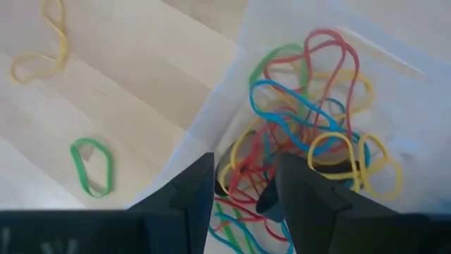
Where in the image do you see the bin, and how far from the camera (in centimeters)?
422,112, 16.9 cm
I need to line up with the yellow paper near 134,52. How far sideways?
This photo doesn't show any yellow paper.
